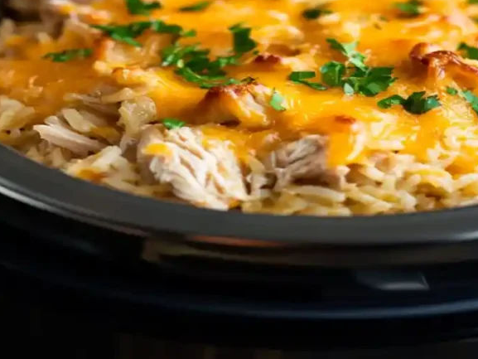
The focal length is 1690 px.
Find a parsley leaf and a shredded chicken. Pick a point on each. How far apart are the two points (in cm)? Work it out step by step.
Parsley leaf: at (411, 103), depth: about 47.8 cm
Shredded chicken: at (191, 167), depth: about 45.1 cm
Offset across the image: about 6.3 cm
Depth offset = 47.8 - 45.1 = 2.7 cm
Distance = sqrt(offset across the image^2 + depth offset^2) = sqrt(6.3^2 + 2.7^2) = 6.9 cm
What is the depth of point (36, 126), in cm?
48.0
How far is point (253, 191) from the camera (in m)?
0.458
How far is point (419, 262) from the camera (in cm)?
40.9
